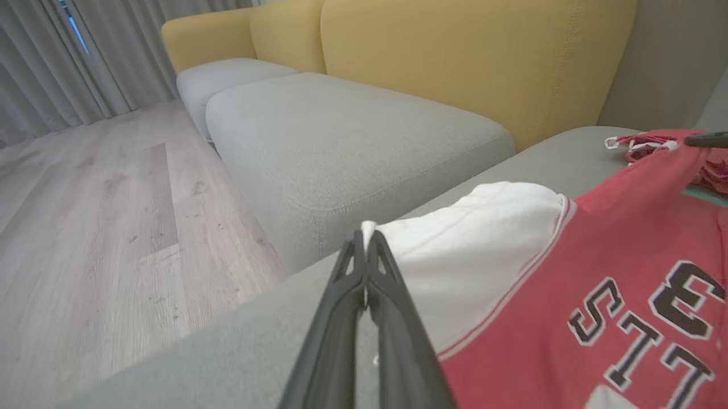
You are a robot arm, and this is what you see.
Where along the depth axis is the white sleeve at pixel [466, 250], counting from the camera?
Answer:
approximately 13.8cm
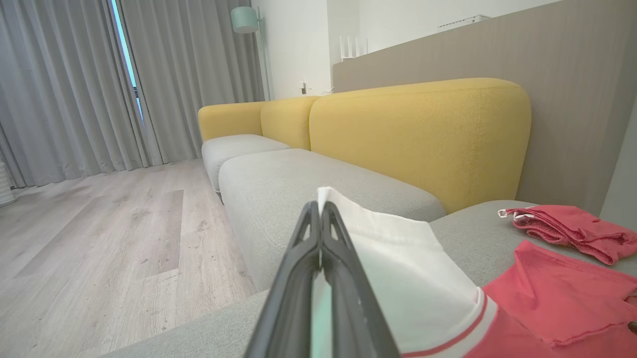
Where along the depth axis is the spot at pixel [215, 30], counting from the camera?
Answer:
approximately 294.6cm
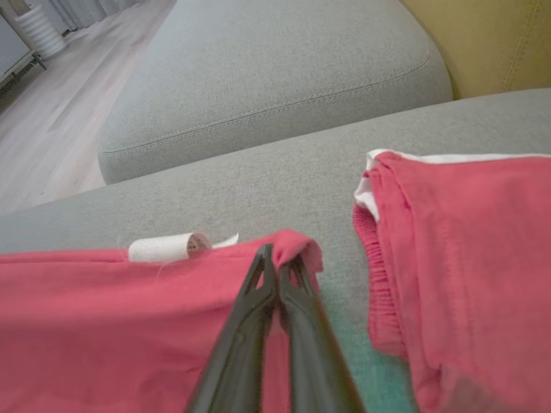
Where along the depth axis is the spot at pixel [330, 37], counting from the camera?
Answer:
approximately 40.8cm
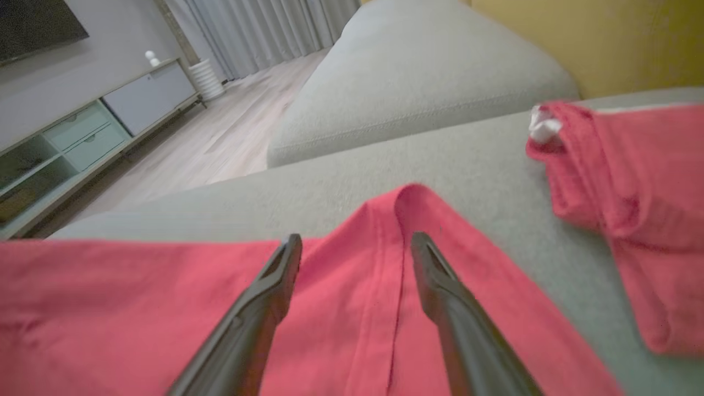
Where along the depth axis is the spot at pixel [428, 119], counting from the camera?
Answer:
approximately 41.8cm
